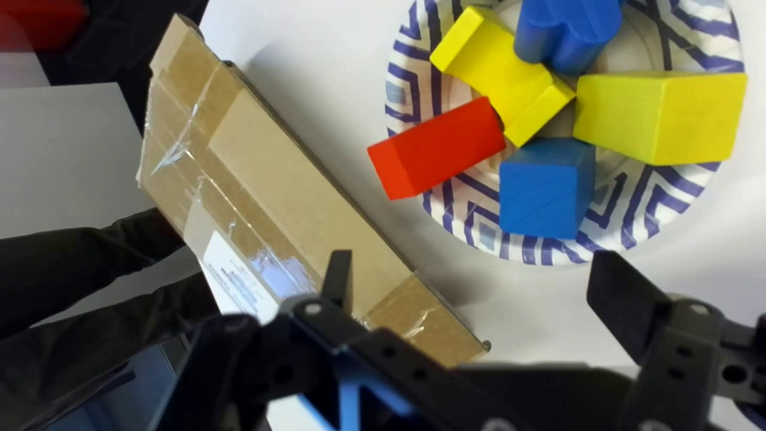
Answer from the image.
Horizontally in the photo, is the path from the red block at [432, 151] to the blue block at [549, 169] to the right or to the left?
right
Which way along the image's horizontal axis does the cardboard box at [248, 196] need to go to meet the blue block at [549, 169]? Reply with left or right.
right
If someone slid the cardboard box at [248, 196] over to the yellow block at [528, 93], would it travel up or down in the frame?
up
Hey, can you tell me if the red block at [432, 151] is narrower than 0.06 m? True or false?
True
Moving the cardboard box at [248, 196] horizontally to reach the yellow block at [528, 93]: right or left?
right
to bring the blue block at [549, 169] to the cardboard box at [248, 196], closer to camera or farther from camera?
farther
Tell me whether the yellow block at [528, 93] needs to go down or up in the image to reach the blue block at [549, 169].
down
